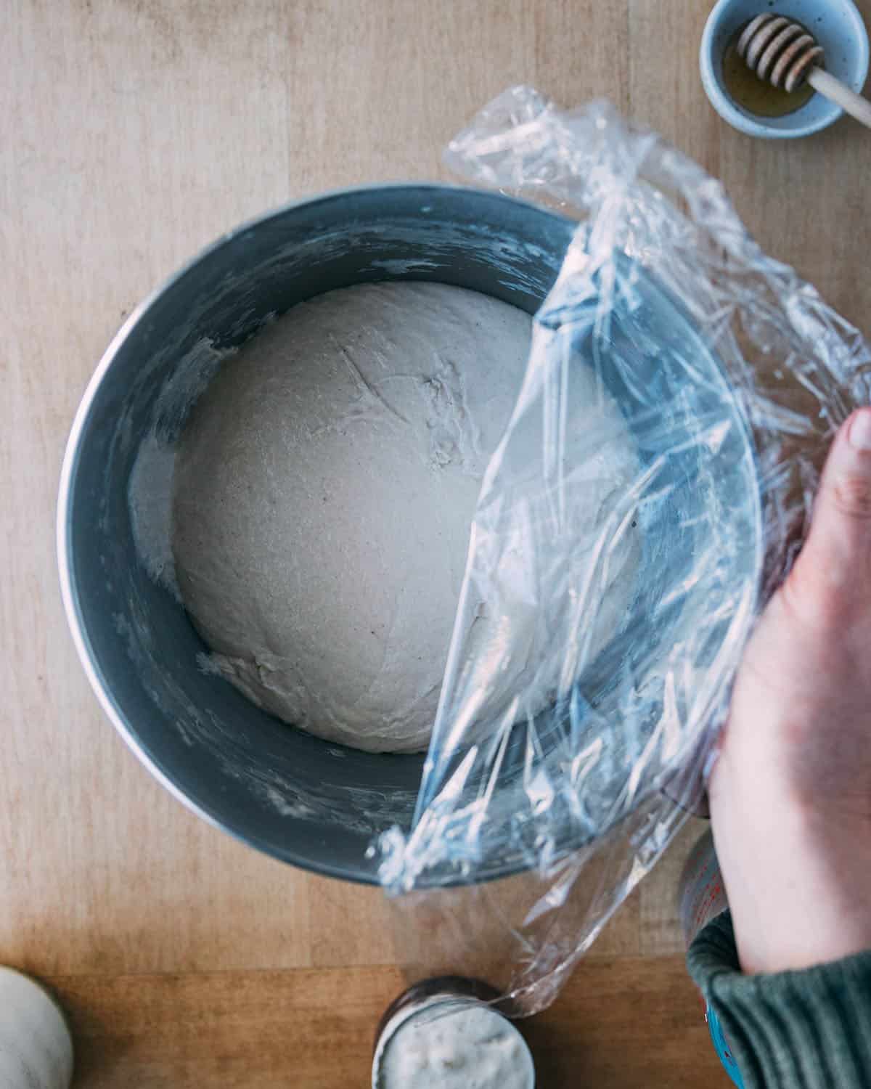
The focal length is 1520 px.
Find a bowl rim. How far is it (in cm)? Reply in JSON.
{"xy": [67, 520], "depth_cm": 48.0}
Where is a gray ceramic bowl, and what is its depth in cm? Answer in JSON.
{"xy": [161, 637], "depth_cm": 54.2}
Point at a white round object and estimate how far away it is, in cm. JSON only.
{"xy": [368, 507], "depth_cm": 55.4}
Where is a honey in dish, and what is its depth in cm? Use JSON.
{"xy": [758, 87], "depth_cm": 59.2}
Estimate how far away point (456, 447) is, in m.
0.56
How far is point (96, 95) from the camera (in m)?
0.58
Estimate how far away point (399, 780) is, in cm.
55.5
